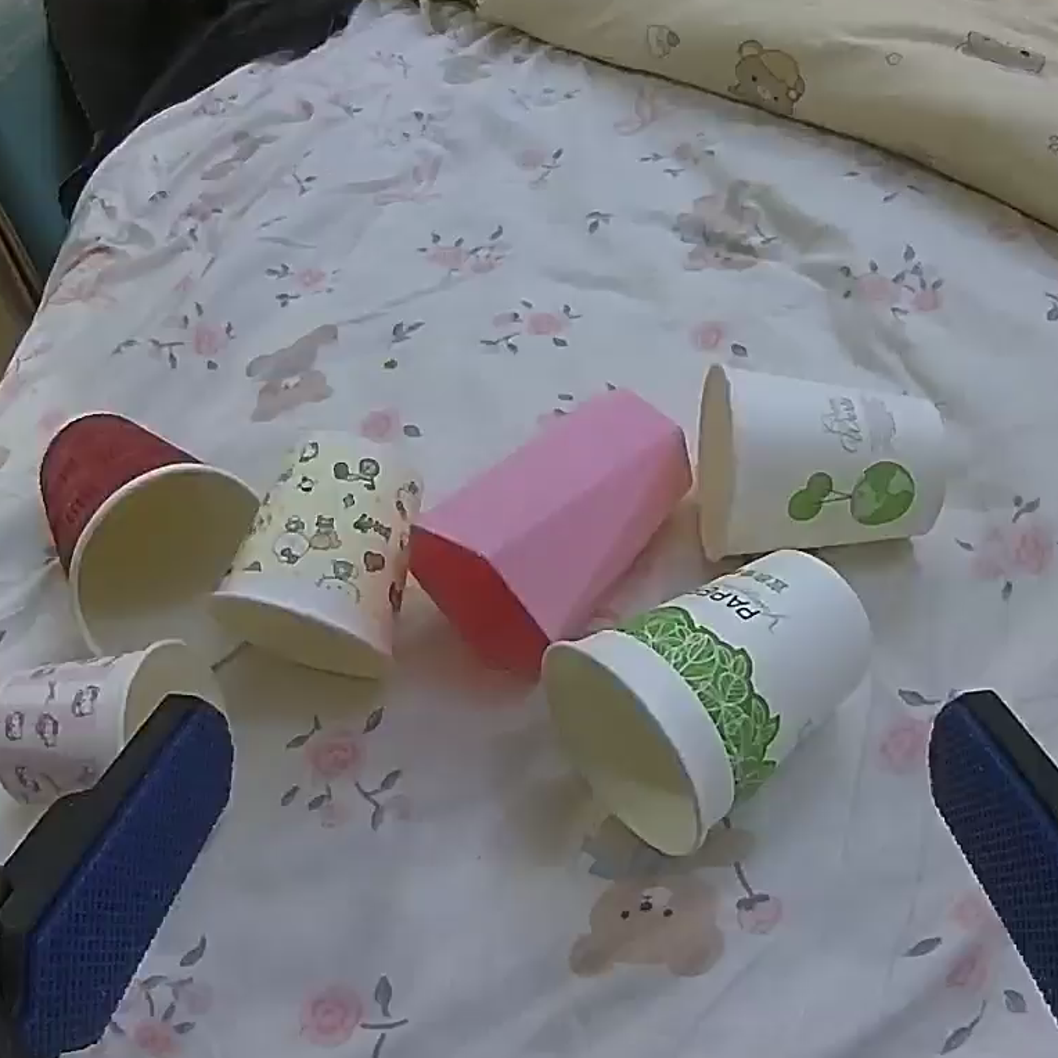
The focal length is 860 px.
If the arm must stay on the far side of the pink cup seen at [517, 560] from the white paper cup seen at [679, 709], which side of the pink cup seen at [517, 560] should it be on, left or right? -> Left
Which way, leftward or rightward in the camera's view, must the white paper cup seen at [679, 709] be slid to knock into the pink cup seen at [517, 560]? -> Leftward
